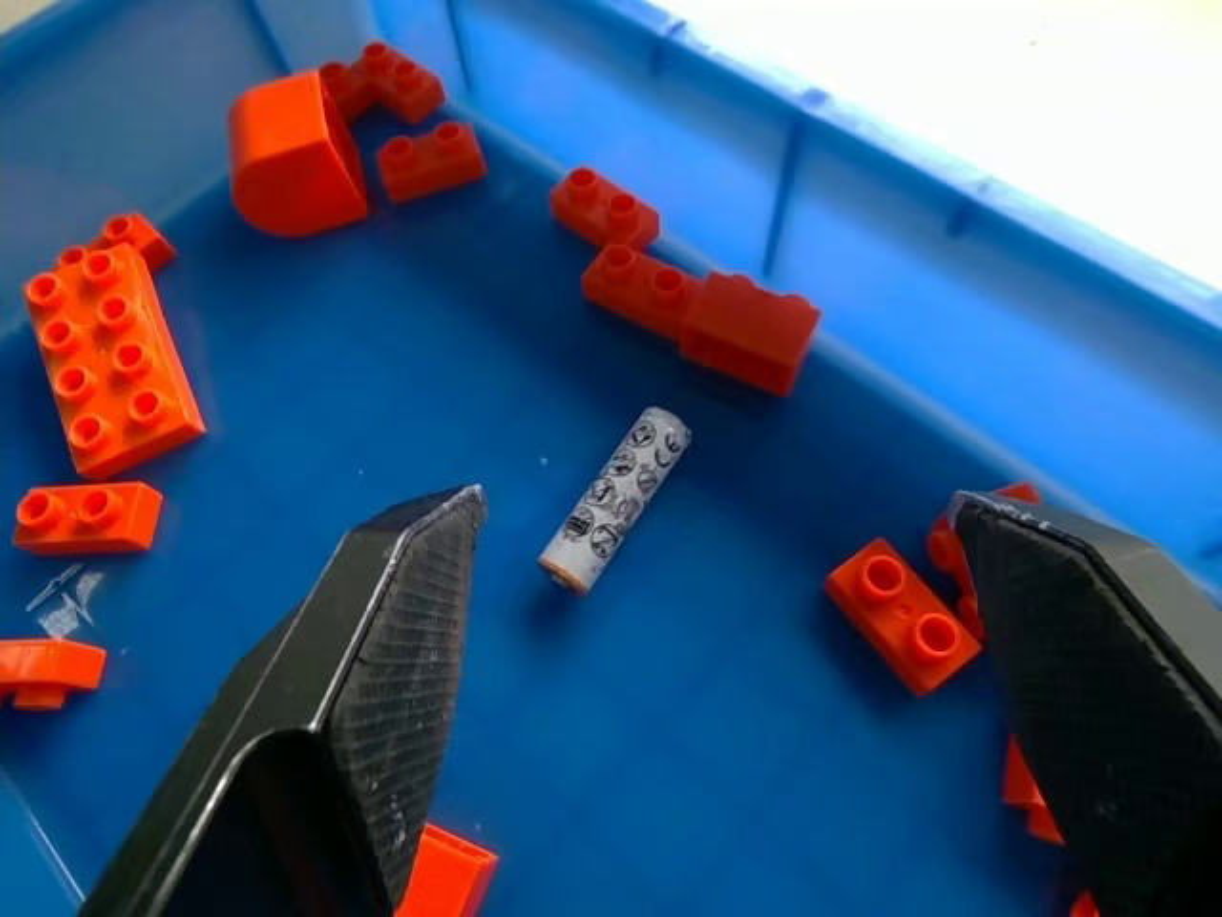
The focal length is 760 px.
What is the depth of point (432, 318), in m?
0.206
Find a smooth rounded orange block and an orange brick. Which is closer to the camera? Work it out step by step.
Smooth rounded orange block: pixel (294, 161), depth ≈ 20.4 cm
Orange brick: pixel (875, 587), depth ≈ 15.2 cm
Comparison: 15.2 < 20.4
Closer: orange brick
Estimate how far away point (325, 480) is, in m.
0.188
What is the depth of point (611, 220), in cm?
20.1
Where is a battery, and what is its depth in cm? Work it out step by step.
Position in the image: (631, 478)
Opposite edges: (559, 581), (674, 414)
Span in the image = √((674 − 559)² + (581 − 414)²) = 203 px
Actual span ≈ 4.7 cm
Distance from the camera = focal length × actual span / span in the image = 760 × 4.7 / 203 = 17.6 cm
